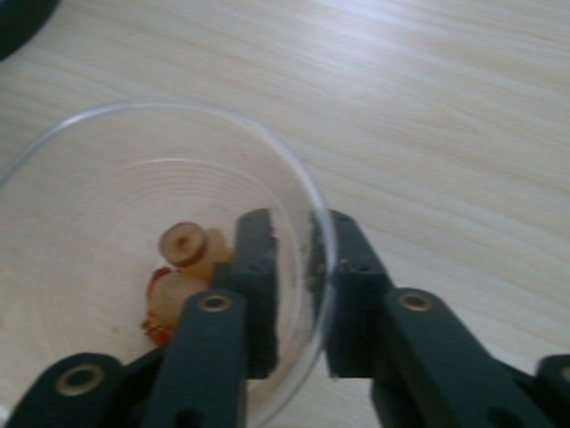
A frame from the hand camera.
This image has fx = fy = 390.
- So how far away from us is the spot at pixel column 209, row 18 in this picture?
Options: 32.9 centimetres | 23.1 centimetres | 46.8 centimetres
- 23.1 centimetres
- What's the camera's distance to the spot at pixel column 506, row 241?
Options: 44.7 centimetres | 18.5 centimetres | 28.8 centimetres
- 18.5 centimetres
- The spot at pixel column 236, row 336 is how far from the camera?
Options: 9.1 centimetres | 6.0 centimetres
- 6.0 centimetres
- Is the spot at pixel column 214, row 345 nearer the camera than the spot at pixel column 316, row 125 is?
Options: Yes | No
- Yes
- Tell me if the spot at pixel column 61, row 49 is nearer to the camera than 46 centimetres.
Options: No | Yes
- Yes
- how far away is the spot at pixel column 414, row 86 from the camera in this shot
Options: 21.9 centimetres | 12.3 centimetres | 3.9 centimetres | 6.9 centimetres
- 21.9 centimetres
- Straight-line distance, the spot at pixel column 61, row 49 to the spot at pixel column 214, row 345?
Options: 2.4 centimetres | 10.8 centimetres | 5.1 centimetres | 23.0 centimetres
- 23.0 centimetres
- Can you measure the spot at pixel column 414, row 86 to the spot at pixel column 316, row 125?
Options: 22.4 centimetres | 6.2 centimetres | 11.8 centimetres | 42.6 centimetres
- 6.2 centimetres
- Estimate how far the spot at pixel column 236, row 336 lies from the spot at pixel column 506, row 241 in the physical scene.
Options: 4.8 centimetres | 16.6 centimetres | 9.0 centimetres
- 16.6 centimetres
